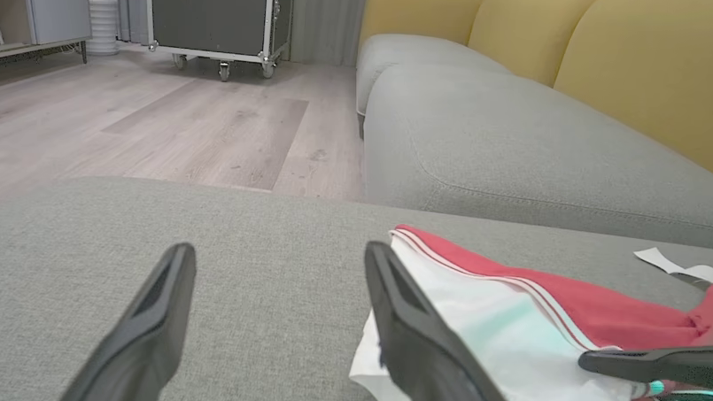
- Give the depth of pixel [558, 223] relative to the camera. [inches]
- approximately 25.5 in
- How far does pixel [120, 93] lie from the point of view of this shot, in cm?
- approximately 196.6 cm
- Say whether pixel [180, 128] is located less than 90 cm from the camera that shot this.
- no
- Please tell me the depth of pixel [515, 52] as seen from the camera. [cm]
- approximately 191.6 cm
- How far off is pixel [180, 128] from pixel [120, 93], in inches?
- approximately 23.5 in
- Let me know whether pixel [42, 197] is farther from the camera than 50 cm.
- no
